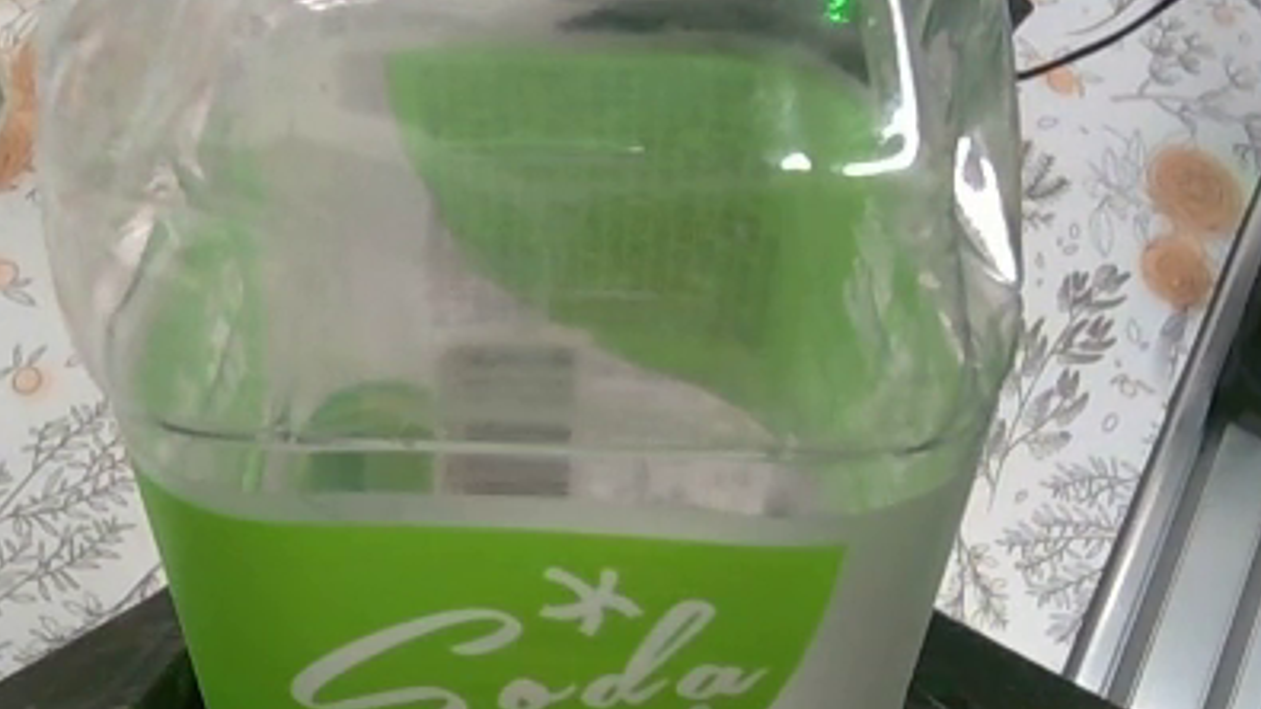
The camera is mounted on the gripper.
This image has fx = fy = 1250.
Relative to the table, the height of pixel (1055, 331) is 0 centimetres.
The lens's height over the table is 36 centimetres.
